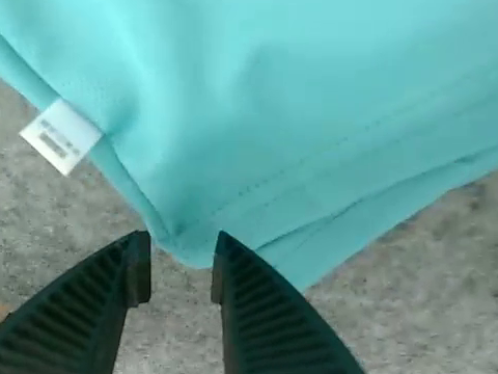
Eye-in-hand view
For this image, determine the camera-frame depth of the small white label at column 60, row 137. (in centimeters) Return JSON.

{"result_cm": 13.4}

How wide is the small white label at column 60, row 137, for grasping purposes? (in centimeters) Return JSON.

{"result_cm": 1.7}

